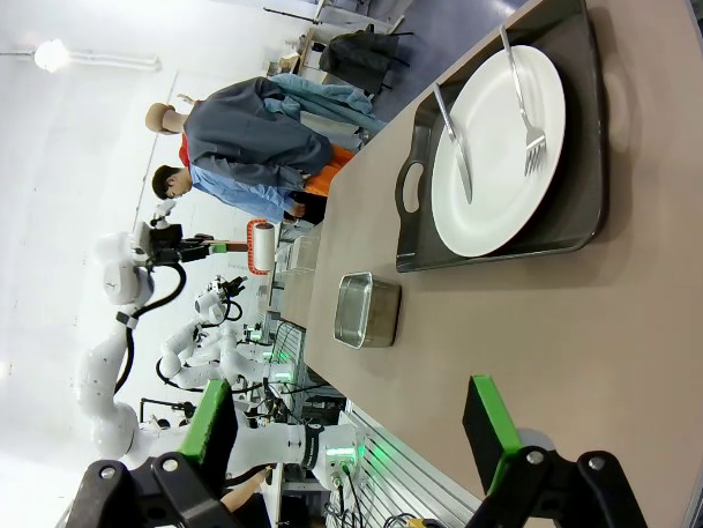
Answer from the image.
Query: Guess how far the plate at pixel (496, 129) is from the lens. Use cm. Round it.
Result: 46 cm
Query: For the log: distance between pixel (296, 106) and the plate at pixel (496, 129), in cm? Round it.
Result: 175 cm
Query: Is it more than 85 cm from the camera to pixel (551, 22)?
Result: no
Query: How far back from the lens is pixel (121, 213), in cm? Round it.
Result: 416 cm
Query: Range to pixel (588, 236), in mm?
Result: 304 mm
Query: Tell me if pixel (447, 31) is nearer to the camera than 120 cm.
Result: no
